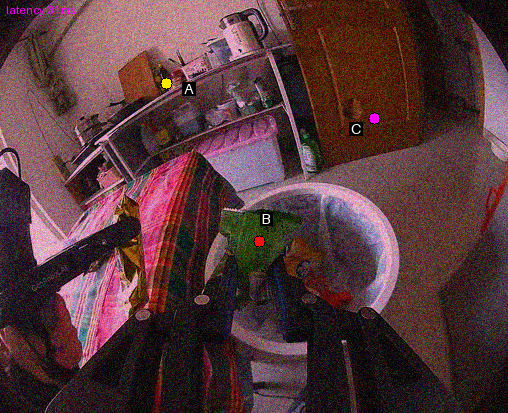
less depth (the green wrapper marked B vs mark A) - the green wrapper marked B
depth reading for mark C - 853 mm
